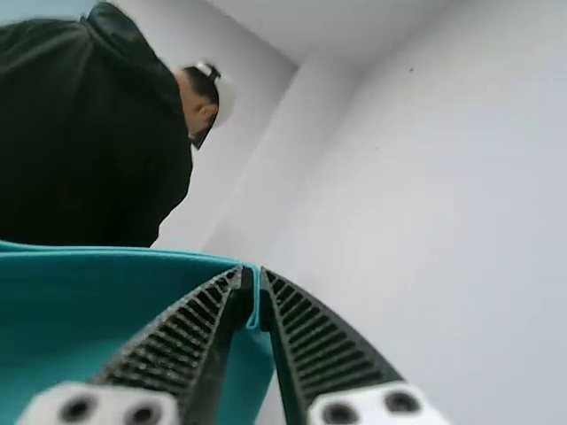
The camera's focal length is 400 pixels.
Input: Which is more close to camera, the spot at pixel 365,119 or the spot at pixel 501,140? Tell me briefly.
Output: I'd say the spot at pixel 501,140.
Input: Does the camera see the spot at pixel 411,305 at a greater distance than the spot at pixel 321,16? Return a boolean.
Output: False
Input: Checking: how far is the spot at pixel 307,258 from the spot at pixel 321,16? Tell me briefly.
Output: 94.2 cm
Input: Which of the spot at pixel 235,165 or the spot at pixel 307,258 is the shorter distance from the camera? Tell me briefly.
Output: The spot at pixel 307,258 is in front.
